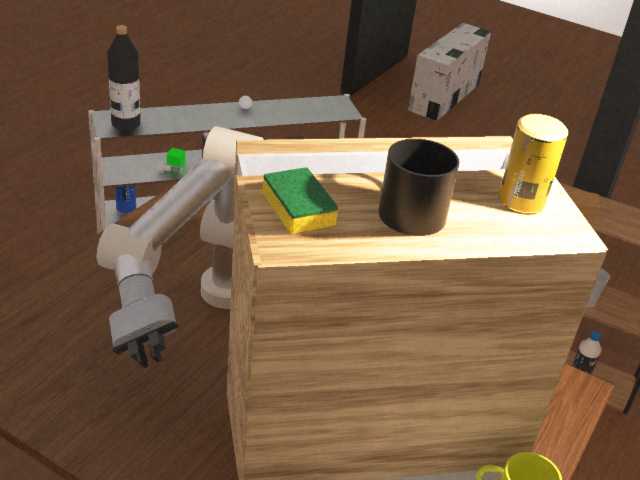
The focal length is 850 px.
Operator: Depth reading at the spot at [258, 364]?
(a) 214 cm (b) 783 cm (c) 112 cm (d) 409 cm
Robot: (c)
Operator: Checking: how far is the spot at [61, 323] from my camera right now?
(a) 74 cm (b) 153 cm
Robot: (b)
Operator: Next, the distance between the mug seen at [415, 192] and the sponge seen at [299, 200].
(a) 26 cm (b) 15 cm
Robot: (b)
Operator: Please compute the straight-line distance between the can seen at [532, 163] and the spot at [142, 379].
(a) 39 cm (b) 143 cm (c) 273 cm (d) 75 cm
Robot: (d)
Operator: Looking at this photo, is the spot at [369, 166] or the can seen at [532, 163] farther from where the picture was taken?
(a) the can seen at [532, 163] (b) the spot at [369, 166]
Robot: (b)
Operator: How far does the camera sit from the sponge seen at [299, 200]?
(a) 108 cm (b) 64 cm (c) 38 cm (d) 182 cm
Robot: (a)
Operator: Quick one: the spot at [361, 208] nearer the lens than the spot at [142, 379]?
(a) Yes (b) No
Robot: (a)
